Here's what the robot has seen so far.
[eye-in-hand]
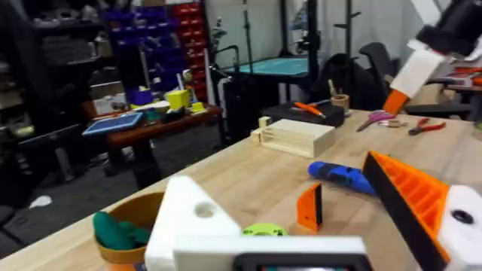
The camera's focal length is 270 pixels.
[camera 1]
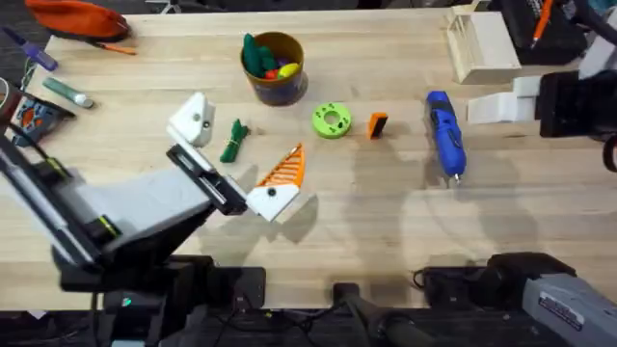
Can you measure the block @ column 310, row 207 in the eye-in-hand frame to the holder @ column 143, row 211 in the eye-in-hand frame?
282 mm

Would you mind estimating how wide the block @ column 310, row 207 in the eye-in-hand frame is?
43 mm

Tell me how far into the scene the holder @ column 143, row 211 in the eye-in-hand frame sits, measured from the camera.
466 mm

